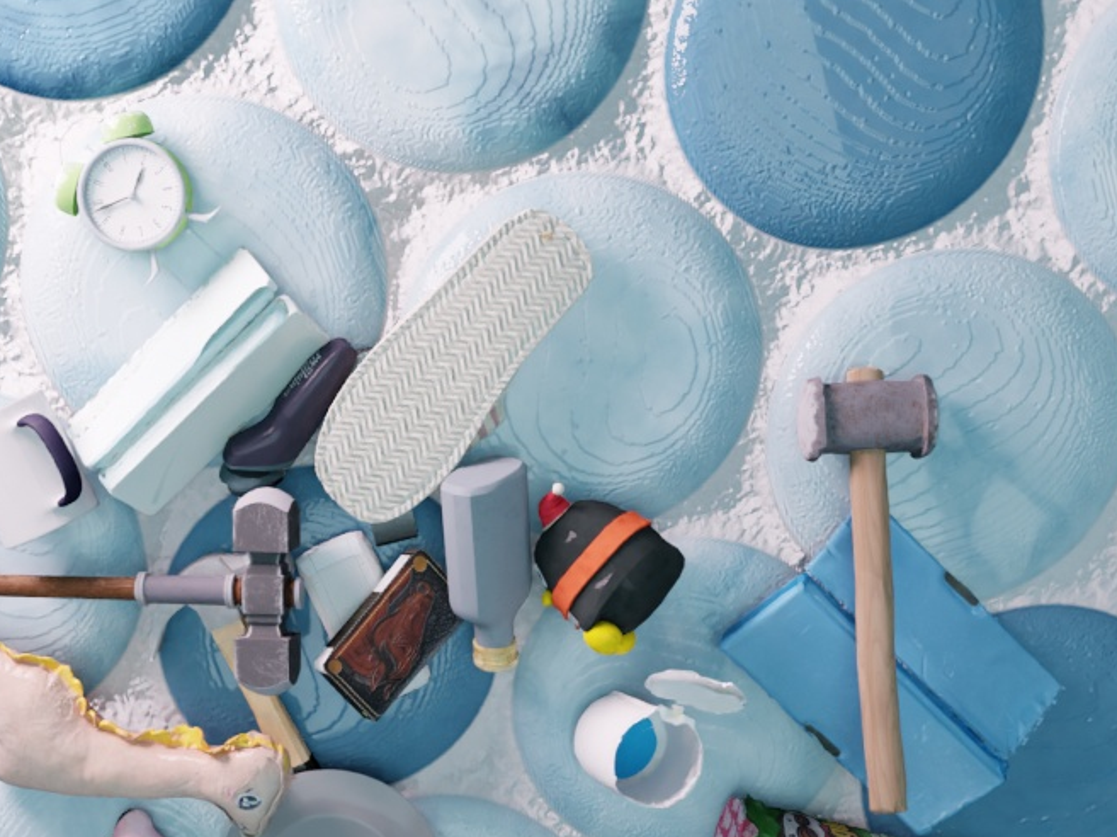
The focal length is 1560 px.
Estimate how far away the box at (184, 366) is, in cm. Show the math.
Edge pixels: (290, 297), (101, 486)
True size ≈ 20.1 cm
Size in the image = √((290 − 101)² + (486 − 297)²) = 267 px
Distance from the camera = focal length × true size / size in the image = 1560 × 20.1 / 267 = 117.4 cm
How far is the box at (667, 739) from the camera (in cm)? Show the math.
Edge pixels: (692, 670), (614, 791)
True size ≈ 10.8 cm
Size in the image = √((692 − 614)² + (791 − 670)²) = 144 px
Distance from the camera = focal length × true size / size in the image = 1560 × 10.8 / 144 = 117.0 cm
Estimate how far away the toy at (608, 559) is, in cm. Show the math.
Edge pixels: (539, 503), (669, 592)
True size ≈ 11.9 cm
Size in the image = √((669 − 539)² + (592 − 503)²) = 158 px
Distance from the camera = focal length × true size / size in the image = 1560 × 11.9 / 158 = 117.5 cm
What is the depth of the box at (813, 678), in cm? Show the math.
Edge pixels: (791, 579), (1002, 782)
True size ≈ 22.6 cm
Size in the image = √((1002 − 791)² + (782 − 579)²) = 293 px
Distance from the camera = focal length × true size / size in the image = 1560 × 22.6 / 293 = 120.3 cm
